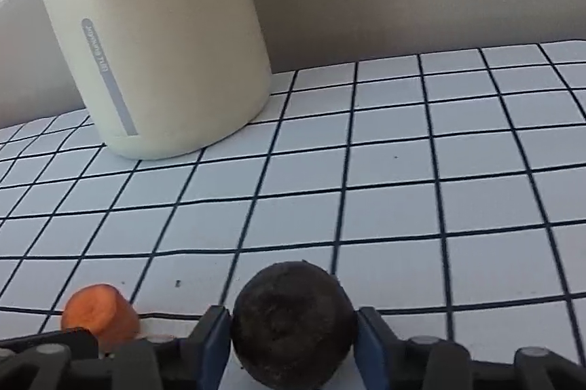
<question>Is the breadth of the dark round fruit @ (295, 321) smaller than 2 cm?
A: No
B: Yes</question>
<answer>A</answer>
